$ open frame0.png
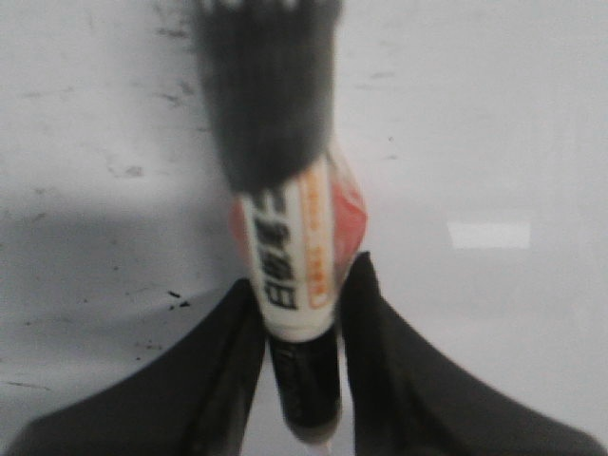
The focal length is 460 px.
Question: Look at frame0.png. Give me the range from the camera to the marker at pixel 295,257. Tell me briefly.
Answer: It's 9.1 centimetres away.

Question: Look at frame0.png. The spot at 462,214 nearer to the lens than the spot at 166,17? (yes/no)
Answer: No.

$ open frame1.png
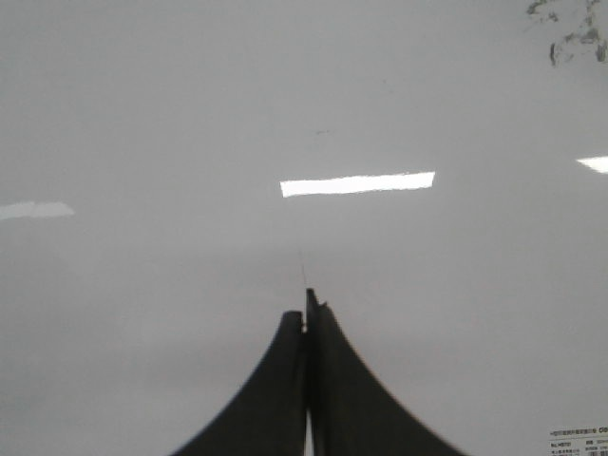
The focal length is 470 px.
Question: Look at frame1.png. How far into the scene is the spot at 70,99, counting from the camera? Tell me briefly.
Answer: 32.4 centimetres from the camera.

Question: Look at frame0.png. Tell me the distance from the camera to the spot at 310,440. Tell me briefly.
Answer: I'd say 11.8 centimetres.

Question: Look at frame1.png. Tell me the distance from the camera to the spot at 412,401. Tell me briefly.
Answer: That's 30.9 centimetres.

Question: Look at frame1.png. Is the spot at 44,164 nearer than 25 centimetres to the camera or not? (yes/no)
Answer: No.

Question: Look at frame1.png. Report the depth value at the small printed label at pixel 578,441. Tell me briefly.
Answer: Somewhere near 30.3 centimetres.

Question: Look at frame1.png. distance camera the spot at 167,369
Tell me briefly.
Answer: Roughly 31.8 centimetres from the viewpoint.

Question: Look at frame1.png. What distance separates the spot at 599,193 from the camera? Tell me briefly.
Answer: Approximately 30.6 centimetres.

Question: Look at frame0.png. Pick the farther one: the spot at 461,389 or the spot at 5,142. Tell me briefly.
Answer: My answer is the spot at 5,142.

